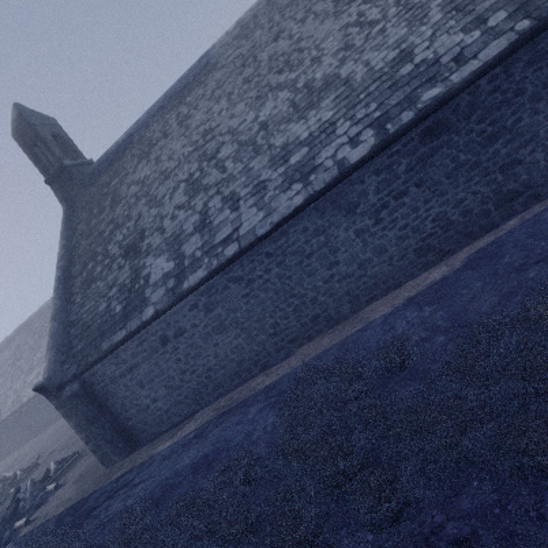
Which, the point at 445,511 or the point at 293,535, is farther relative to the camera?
the point at 293,535

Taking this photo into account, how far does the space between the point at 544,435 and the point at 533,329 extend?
1.50m

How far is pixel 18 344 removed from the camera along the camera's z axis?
134ft

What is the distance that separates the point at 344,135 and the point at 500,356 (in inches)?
244

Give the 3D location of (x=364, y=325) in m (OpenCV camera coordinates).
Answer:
(1.92, 1.06, 9.52)

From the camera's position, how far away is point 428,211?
9.43 m

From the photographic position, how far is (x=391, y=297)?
984cm

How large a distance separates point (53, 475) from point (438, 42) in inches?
751

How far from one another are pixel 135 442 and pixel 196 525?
7.58 metres

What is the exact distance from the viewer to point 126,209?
1450 cm

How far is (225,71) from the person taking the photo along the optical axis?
14.1m

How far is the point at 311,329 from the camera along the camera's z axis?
10.8 m

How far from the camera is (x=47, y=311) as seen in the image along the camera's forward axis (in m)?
39.8

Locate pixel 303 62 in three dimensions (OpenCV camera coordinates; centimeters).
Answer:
(78, -580, 1162)

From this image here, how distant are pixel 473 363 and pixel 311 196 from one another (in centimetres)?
557

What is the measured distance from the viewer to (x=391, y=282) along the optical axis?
33.1 feet

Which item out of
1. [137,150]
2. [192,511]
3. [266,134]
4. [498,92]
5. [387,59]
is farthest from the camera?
[137,150]

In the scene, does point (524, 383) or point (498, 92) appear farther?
point (498, 92)

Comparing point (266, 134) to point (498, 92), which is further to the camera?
point (266, 134)

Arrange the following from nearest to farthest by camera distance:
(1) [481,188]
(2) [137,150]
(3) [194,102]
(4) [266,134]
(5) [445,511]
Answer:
(5) [445,511], (1) [481,188], (4) [266,134], (3) [194,102], (2) [137,150]

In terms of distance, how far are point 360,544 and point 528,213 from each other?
23.5ft

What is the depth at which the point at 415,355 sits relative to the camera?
21.8 ft

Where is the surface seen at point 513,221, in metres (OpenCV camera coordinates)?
(4.81, -1.09, 9.02)
